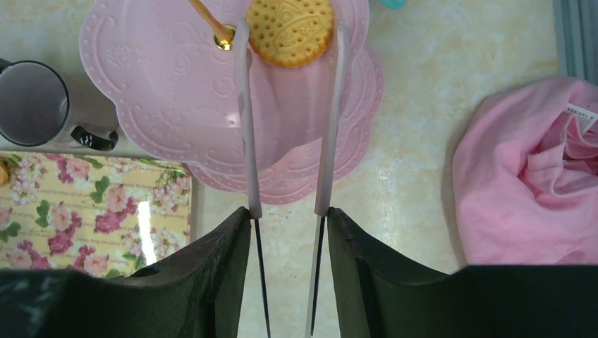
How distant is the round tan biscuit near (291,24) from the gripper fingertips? 3.8 inches
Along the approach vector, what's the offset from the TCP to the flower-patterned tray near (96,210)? 5.3 inches
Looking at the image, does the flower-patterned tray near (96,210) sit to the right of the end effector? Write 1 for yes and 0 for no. 0
